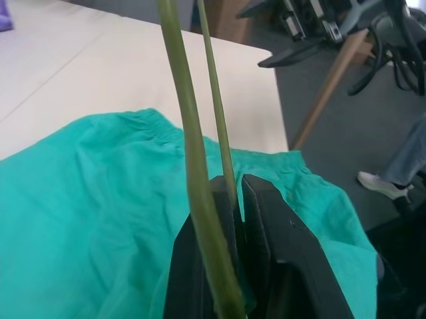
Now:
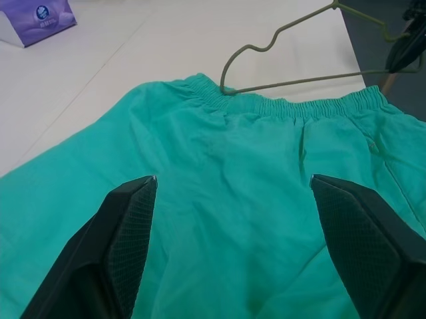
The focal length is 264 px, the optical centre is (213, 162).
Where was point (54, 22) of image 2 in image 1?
out of view
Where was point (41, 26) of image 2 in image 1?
out of view
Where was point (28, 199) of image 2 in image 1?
out of view
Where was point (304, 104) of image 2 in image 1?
[241, 154]
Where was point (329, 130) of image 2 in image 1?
hidden
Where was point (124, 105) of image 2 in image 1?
[76, 134]
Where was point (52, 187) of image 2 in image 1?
out of view
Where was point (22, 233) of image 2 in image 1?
out of view
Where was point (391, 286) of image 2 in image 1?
on the gripper
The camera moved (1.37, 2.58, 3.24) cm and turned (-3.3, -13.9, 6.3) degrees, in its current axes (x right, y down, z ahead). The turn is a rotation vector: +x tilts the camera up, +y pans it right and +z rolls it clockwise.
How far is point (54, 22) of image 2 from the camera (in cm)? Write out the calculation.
In image 1: out of view, so can't triangulate
Depth ≈ 46.3 cm
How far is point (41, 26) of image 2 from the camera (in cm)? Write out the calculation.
In image 1: out of view, so can't triangulate
Depth ≈ 44.9 cm
